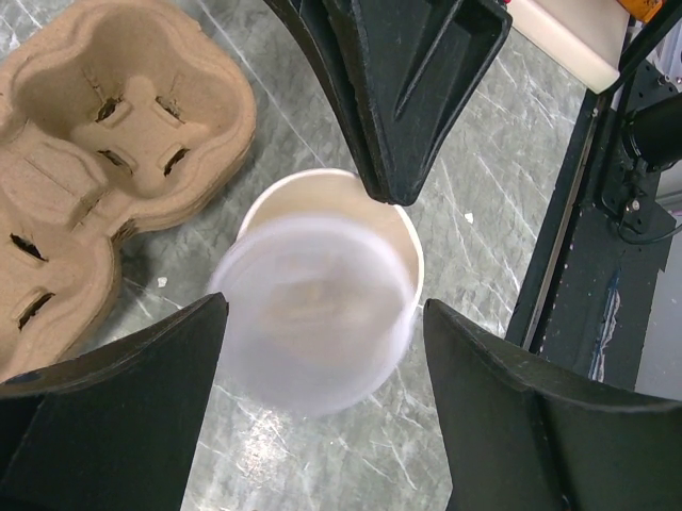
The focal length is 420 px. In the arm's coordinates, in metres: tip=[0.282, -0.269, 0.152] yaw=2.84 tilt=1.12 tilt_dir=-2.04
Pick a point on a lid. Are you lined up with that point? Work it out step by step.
Lid: pixel (310, 318)
Where the gripper would land, going straight down: (299, 313)
Offset right in the picture ≈ 0.005 m
Offset up in the picture ≈ -0.002 m
Picture right, in the arm's axes = (cos(yaw), sin(yaw)) = (cos(2.84), sin(2.84)) = (-0.955, 0.297)
Picture up, in the arm's axes = (-sin(yaw), cos(yaw)) = (-0.297, -0.955)
Move = offset right × picture right + offset up × picture up = 0.005 × (-0.955, 0.297) + (-0.002) × (-0.297, -0.955) = (-0.004, 0.003) m
Target = tip + move = (0.282, -0.269) + (-0.004, 0.003) = (0.278, -0.266) m
Distance to move = √((-0.004)² + 0.003²) = 0.005 m
Lined up (within 0.02 m)? 0.005 < 0.02, so yes
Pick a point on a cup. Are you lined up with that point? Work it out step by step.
Cup: pixel (408, 240)
Where the gripper would land, going straight down: (299, 313)
Offset right in the picture ≈ 0.051 m
Offset up in the picture ≈ 0.037 m
Picture right, in the arm's axes = (cos(yaw), sin(yaw)) = (cos(2.84), sin(2.84)) = (-0.955, 0.297)
Picture up, in the arm's axes = (-sin(yaw), cos(yaw)) = (-0.297, -0.955)
Move = offset right × picture right + offset up × picture up = 0.051 × (-0.955, 0.297) + 0.037 × (-0.297, -0.955) = (-0.060, -0.020) m
Target = tip + move = (0.282, -0.269) + (-0.060, -0.020) = (0.222, -0.289) m
Distance to move = √((-0.060)² + (-0.020)²) = 0.063 m
Lined up (within 0.02 m)? 0.063 ≥ 0.02, so no
